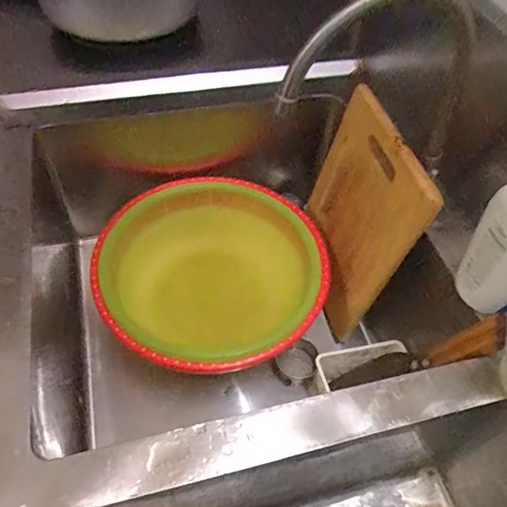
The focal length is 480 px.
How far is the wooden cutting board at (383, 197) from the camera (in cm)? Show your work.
Edge pixels: (366, 85), (338, 340)
Physical span ≈ 40.8 cm
Span in pixels = √((366 - 338)² + (340 - 85)²) = 257 px
Distance from the camera = focal length · physical span / span in pixels = 480 · 40.8 / 257 = 76.2 cm
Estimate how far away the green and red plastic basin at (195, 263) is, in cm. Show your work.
Edge pixels: (89, 274), (330, 274)
Physical span ≈ 40.0 cm
Span in pixels = 330 - 89 = 241 px
Distance from the camera = focal length · physical span / span in pixels = 480 · 40.0 / 241 = 79.7 cm
